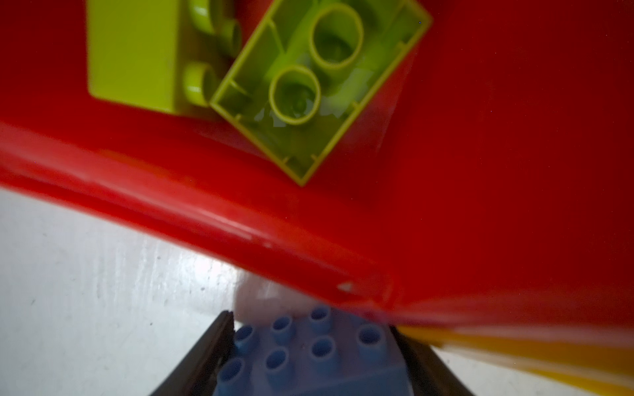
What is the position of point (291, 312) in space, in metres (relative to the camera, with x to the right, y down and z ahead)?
(-0.006, 0.048, 0.099)

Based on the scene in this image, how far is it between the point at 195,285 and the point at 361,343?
0.239 feet

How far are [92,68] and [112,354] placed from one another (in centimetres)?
12.7

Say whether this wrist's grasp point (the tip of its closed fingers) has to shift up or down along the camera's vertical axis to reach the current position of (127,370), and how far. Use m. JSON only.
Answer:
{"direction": "down", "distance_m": 0.032}

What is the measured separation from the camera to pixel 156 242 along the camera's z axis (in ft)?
0.316

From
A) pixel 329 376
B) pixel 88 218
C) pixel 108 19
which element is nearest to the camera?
pixel 108 19

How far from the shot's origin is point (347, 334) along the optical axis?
79mm

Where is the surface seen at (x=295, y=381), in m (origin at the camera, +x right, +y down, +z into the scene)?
(-0.003, 0.053, 0.068)

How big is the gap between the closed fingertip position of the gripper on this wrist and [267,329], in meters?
0.016

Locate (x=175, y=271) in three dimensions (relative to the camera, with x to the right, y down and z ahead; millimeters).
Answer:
(-57, 31, 99)

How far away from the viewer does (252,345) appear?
3.18 inches

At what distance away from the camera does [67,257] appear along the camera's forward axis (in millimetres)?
100

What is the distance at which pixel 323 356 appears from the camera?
0.075 meters

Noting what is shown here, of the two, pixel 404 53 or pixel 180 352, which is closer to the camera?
pixel 404 53

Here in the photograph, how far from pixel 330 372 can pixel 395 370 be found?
0.064 feet

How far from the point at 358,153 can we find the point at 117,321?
5.20 inches

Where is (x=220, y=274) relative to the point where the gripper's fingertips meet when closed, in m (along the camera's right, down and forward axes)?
(-0.036, -0.019, 0.003)

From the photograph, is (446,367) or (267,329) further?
(267,329)

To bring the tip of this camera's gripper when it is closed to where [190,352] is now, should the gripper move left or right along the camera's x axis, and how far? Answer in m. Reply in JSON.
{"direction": "left", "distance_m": 0.035}

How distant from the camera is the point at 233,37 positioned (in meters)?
0.063

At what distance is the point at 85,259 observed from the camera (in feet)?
0.328

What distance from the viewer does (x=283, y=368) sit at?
68 mm

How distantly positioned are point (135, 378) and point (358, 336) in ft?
0.390

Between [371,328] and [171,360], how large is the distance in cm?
10.0

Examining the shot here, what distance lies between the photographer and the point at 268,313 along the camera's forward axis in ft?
0.328

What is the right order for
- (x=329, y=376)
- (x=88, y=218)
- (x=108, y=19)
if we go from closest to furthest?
1. (x=108, y=19)
2. (x=329, y=376)
3. (x=88, y=218)

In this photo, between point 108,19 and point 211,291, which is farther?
point 211,291
